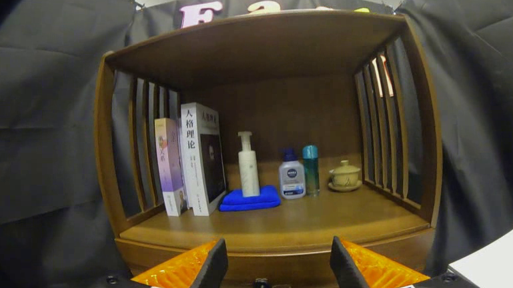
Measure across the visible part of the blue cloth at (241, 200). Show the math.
Physical span ≈ 12.8 cm
Endpoints: (221, 203), (278, 195)
Span in the image = √((278 - 221)² + (203 - 195)²) = 58 px
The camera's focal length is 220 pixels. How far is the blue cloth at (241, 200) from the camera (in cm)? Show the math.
Depth = focal length × physical span / span in the image = 220 × 12.8 / 58 = 48.6 cm
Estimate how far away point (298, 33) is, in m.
0.32
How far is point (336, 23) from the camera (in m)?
0.28
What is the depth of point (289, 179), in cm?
51.0
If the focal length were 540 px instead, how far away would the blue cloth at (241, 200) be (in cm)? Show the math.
Depth = focal length × physical span / span in the image = 540 × 12.8 / 58 = 119.2 cm
